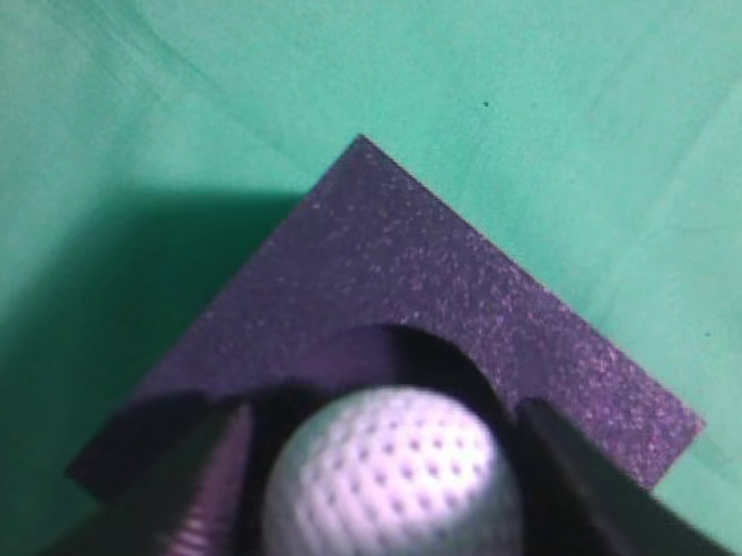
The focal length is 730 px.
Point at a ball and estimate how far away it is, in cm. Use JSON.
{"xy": [394, 506], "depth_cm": 9.8}
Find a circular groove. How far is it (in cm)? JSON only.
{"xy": [419, 353], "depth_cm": 12.4}
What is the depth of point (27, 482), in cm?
20.5
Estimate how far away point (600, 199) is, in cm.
23.0
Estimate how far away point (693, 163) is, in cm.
23.2
